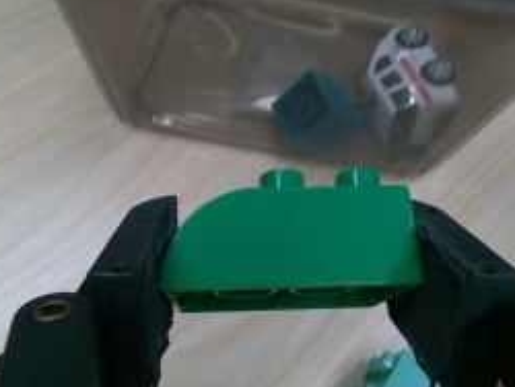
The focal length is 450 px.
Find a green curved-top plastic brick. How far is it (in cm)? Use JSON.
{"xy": [291, 245], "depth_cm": 7.8}
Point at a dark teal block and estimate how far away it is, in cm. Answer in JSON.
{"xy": [312, 110], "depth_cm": 20.8}
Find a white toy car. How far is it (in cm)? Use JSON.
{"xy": [408, 73], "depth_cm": 17.3}
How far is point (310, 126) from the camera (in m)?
0.220
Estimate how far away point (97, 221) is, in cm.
23.4
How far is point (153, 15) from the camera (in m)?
0.171
